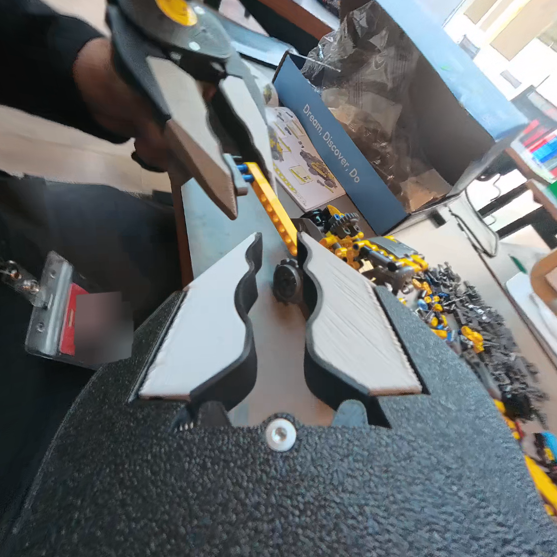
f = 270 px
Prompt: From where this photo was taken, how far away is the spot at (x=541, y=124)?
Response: about 199.2 cm

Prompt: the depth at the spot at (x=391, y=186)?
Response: about 36.2 cm

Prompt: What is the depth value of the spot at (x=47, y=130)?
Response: about 98.2 cm

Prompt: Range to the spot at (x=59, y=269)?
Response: about 18.3 cm

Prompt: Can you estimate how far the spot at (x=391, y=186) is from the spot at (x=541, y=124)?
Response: about 273.5 cm

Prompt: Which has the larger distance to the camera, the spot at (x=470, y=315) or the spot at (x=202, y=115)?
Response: the spot at (x=470, y=315)

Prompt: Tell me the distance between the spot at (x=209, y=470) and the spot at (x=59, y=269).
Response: about 19.4 cm

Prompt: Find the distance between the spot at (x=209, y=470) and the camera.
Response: about 4.9 cm

